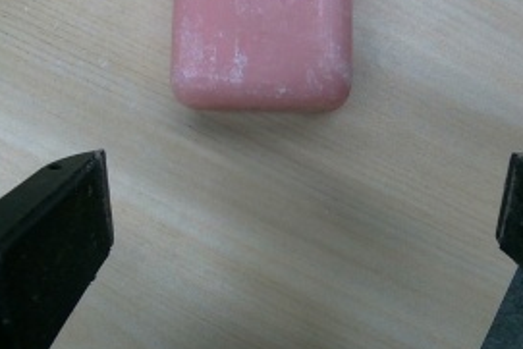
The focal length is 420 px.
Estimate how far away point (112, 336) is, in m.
0.14
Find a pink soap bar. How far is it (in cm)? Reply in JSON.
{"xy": [261, 26], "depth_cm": 11.6}
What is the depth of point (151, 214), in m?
0.15
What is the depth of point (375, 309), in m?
0.14
